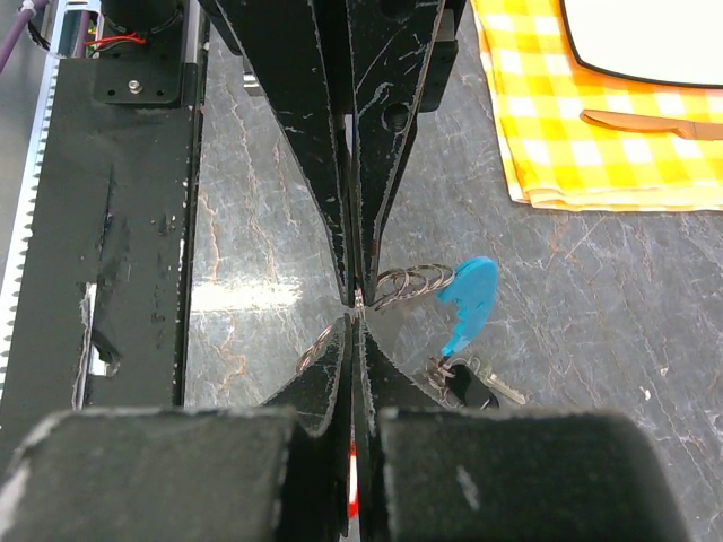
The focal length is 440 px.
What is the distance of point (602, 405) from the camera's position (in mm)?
335

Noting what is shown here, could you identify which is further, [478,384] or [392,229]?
[392,229]

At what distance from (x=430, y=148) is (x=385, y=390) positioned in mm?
336

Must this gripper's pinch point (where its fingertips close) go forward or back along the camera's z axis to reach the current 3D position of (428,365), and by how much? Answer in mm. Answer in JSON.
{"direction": "forward", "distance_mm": 184}

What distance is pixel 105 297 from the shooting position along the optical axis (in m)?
0.324

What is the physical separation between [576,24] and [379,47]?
43.9 cm

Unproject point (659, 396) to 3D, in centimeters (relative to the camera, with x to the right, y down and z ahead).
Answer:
(23.4, 9.7, 34.1)

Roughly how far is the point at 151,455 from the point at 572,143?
1.457 feet

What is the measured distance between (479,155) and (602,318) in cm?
17.3

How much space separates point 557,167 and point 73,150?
1.346 ft

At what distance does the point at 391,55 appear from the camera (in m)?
0.106

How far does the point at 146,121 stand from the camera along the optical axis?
0.373 metres

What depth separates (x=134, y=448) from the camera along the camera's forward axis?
3.3 cm

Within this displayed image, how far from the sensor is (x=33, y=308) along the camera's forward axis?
1.037 ft

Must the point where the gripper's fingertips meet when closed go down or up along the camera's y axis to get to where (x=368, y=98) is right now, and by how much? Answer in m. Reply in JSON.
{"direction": "up", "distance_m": 0.067}

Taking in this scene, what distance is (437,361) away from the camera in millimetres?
334

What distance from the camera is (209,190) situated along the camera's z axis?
0.362 m

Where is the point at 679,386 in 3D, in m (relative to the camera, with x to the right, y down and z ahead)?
(0.253, 0.090, 0.345)

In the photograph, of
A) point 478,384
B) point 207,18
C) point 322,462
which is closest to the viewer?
point 322,462

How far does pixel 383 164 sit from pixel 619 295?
1.040 ft

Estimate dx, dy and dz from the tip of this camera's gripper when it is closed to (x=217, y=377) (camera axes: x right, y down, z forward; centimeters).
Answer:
(-10.0, 5.5, 16.8)

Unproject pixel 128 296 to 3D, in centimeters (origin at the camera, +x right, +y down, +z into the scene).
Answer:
(-17.2, 1.8, 32.7)

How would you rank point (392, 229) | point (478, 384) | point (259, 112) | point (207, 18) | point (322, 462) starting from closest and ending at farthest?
point (322, 462) → point (478, 384) → point (392, 229) → point (259, 112) → point (207, 18)

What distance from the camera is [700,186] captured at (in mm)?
398

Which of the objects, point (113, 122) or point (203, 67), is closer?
point (113, 122)

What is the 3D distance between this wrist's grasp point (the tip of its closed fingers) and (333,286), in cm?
19.8
